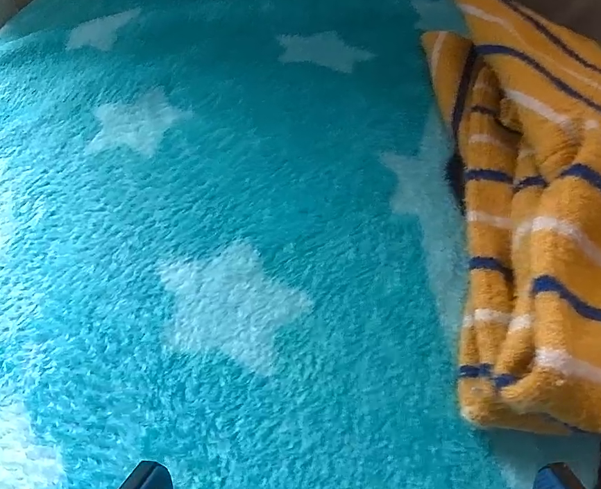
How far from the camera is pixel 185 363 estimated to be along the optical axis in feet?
0.478

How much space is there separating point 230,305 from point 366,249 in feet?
0.193

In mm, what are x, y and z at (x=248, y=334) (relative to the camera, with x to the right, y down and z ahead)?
(-19, 32, 152)

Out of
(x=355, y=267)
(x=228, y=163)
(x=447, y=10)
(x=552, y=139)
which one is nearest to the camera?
(x=552, y=139)

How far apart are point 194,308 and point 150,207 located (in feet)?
0.175

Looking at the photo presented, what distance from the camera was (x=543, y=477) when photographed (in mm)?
87

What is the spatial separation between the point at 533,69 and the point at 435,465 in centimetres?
16.0

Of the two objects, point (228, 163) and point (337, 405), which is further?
point (228, 163)

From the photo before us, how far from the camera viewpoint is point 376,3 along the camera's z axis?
271 mm

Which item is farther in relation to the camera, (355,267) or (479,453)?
(355,267)

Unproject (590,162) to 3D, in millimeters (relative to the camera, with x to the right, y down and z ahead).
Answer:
(89, -31, 111)

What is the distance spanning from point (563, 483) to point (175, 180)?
0.603 ft

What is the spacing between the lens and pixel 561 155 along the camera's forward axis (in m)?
0.122

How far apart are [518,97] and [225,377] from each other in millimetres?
152

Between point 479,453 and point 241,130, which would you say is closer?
point 479,453

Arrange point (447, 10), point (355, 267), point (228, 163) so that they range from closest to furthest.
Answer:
point (355, 267) < point (228, 163) < point (447, 10)

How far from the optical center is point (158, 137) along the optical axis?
0.656ft

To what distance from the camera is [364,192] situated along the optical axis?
0.187 m

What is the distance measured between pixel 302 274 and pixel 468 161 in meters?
0.087

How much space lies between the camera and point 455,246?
0.176 m

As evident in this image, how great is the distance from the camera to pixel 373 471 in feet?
0.422

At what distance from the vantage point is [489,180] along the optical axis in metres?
0.163

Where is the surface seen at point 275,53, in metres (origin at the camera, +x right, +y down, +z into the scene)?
(-0.018, -0.114, 0.237)
